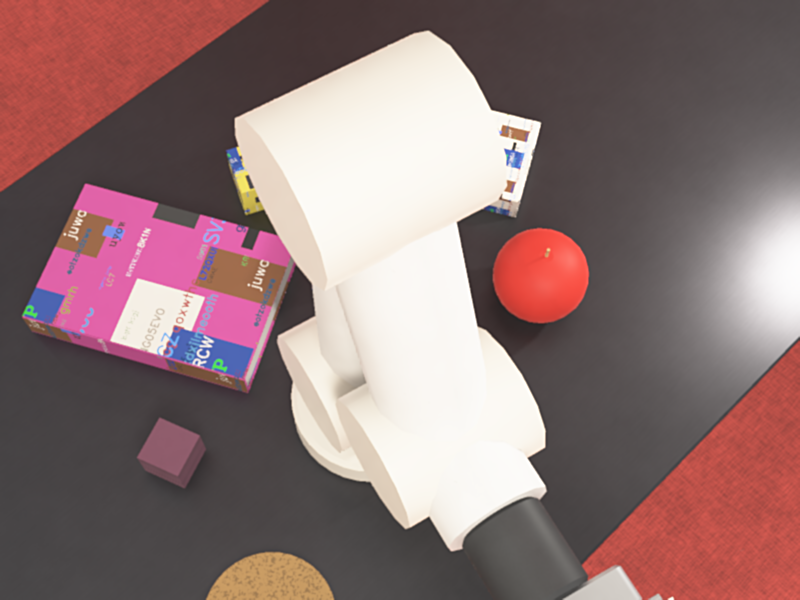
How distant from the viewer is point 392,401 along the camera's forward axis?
0.64m

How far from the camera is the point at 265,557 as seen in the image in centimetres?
82.7

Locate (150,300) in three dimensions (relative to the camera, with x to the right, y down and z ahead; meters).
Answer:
(-0.198, 0.000, 0.886)

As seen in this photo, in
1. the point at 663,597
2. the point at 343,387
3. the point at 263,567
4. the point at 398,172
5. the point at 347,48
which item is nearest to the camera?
the point at 398,172

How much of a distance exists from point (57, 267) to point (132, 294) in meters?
0.07

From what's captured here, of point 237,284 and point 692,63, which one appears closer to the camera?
point 237,284

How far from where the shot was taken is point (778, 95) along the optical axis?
1.02 meters

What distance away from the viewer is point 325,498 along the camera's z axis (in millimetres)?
851

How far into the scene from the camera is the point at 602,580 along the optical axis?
655 millimetres

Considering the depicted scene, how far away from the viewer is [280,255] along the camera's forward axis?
2.969 feet

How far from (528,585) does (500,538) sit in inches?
1.22

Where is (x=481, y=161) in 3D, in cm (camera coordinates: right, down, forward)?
(3.8, -6.5, 52.2)

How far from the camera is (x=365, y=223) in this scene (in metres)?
0.51

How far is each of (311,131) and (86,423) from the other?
0.46 metres

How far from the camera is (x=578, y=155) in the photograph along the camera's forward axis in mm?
985

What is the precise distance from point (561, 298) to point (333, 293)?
0.29 meters

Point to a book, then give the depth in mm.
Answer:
(163, 287), 891 mm

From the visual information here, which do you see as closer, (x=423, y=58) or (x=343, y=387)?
(x=423, y=58)
